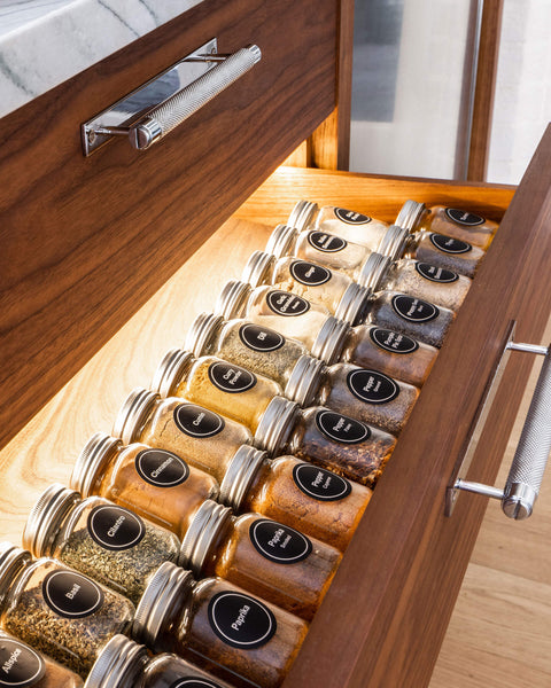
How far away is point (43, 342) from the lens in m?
0.57

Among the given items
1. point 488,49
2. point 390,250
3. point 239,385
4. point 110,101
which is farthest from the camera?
point 488,49

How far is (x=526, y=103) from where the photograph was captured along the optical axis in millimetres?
1639

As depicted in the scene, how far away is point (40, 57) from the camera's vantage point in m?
0.47

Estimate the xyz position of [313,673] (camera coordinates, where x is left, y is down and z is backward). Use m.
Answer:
(-0.02, 0.19, -0.42)

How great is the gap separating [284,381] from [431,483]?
1.13ft

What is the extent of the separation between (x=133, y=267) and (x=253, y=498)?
0.26m

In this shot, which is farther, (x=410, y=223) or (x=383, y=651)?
(x=410, y=223)

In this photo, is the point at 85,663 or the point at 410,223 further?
the point at 410,223

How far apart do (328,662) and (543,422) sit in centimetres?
32

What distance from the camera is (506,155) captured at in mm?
1706

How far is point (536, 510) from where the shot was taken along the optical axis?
1.05 metres

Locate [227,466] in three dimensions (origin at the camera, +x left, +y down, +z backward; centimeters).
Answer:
(5, 12, -74)

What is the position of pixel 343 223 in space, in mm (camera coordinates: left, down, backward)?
(-102, -181, -1088)

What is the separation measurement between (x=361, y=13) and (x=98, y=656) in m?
1.17

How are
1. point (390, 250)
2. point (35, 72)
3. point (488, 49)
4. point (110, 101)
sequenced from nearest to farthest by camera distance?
1. point (35, 72)
2. point (110, 101)
3. point (390, 250)
4. point (488, 49)

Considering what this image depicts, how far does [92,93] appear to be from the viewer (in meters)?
0.56

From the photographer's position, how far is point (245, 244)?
1.19 m

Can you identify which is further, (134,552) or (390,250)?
(390,250)

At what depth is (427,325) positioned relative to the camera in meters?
0.92

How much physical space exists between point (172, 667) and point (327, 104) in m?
0.80

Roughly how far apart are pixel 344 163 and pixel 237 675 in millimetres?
828

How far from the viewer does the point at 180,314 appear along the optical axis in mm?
1052
